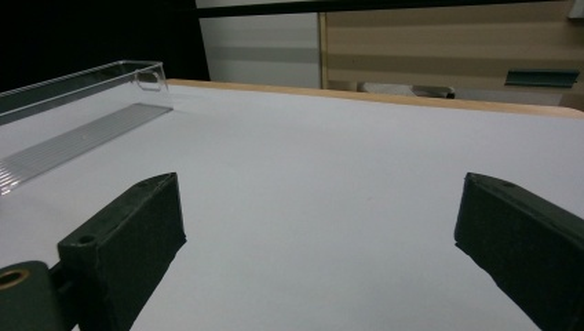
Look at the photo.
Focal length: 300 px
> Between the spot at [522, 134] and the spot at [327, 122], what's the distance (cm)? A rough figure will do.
Just about 21 cm.
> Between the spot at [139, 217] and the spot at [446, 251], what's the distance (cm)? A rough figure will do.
Just about 19 cm.
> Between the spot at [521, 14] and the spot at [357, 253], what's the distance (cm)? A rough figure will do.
Just about 135 cm.
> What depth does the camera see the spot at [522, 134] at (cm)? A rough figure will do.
31 cm, roughly.
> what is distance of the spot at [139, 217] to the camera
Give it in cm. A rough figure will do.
7 cm.
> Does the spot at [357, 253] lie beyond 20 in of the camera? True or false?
False
